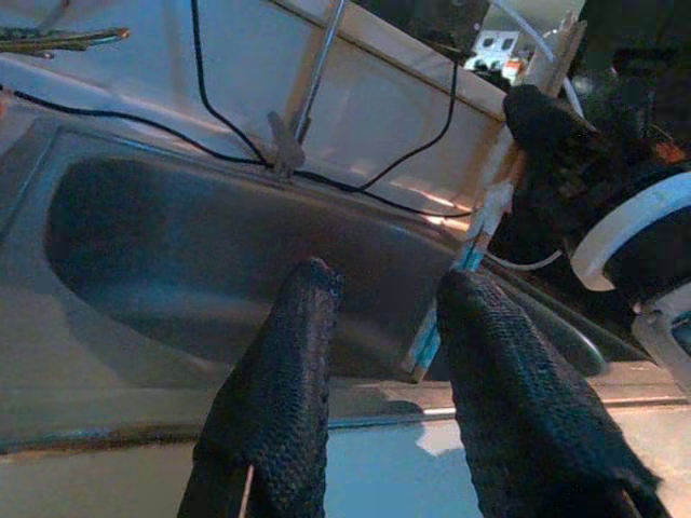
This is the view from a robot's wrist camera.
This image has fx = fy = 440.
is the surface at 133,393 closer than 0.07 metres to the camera No.
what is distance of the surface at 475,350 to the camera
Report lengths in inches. 2.9 inches.
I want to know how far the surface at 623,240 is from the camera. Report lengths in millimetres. Looks like 164 millimetres.
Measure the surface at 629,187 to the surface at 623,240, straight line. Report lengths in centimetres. Just about 2.2 centimetres.
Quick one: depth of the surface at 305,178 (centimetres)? Maybe 62.4 centimetres.
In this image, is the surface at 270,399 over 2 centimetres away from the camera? Yes.
